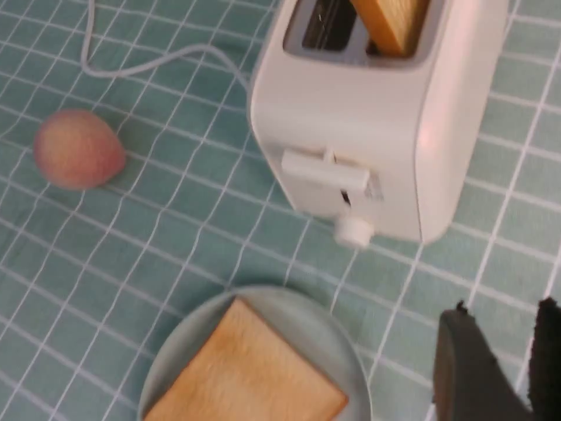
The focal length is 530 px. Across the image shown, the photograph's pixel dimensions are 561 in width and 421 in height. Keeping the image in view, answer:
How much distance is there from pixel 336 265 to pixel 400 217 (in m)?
0.099

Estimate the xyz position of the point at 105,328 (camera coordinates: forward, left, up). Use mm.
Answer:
(502, 164, -111)

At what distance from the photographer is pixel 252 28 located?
0.600 m

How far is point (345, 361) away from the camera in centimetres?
41.3

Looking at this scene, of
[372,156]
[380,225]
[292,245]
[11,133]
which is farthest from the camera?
[11,133]

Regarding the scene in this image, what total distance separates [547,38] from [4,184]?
592 mm

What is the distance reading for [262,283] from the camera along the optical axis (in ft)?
1.541

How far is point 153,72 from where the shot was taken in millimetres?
622

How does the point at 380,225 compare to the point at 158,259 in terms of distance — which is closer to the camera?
the point at 380,225

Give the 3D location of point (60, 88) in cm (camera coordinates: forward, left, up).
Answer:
(66.4, 27.0, 15.0)

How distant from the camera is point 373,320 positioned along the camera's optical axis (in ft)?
1.399

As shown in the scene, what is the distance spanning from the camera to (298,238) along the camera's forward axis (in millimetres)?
477

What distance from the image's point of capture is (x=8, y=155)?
2.102 ft

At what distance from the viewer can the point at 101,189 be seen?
0.576 metres

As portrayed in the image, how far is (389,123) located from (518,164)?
0.647ft

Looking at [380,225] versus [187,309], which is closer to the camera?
[380,225]

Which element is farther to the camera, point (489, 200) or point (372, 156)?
point (489, 200)

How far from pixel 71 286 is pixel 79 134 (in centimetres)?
15.1

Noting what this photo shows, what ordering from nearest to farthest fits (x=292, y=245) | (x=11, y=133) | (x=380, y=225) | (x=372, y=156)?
(x=372, y=156), (x=380, y=225), (x=292, y=245), (x=11, y=133)

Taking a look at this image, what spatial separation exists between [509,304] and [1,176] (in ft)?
1.841

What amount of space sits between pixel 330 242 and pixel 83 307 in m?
0.250

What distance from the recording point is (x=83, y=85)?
0.652 metres

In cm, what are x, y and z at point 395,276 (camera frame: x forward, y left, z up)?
(43.7, -9.6, -5.5)
